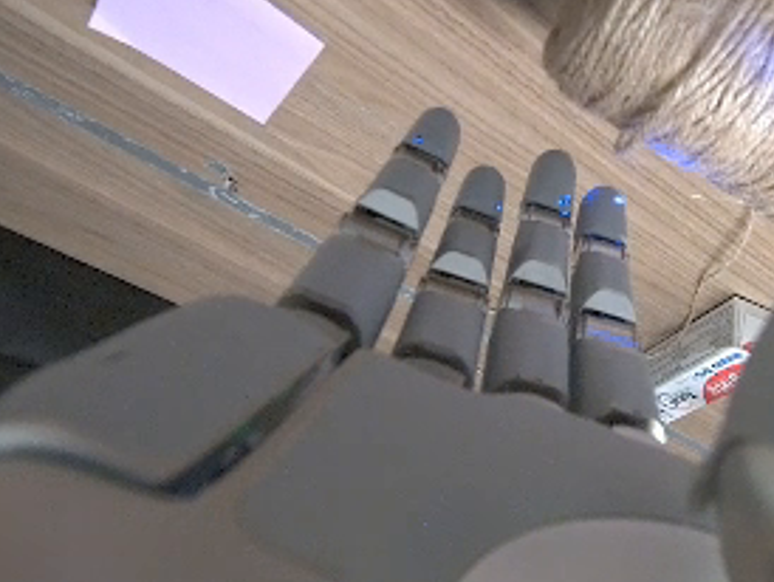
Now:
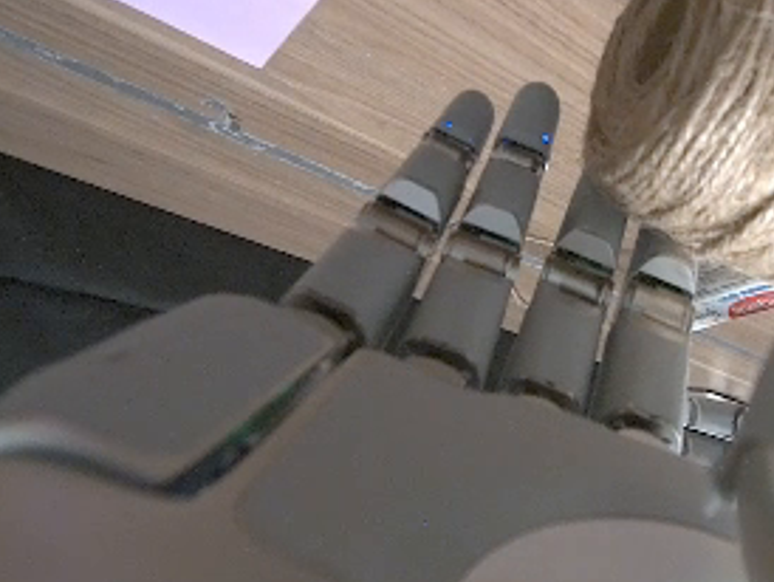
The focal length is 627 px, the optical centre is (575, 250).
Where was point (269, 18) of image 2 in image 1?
[274, 68]
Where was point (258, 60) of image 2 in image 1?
[261, 117]
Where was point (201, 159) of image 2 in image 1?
[198, 231]
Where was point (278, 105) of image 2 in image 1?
[275, 167]
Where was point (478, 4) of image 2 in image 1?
[462, 53]
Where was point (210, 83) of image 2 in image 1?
[215, 143]
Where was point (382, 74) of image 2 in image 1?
[374, 130]
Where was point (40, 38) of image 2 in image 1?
[66, 97]
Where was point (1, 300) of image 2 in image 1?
out of view
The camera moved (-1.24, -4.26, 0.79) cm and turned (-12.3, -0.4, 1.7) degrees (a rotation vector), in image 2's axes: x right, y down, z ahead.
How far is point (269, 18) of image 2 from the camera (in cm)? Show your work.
Match in image 1: (274, 68)
Lens distortion: small, but non-square pixels can throw off triangulation
Estimated depth ≈ 25.2 cm
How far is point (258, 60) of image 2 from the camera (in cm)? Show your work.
Match in image 1: (261, 117)
Lens distortion: small, but non-square pixels can throw off triangulation
Estimated depth ≈ 28.5 cm
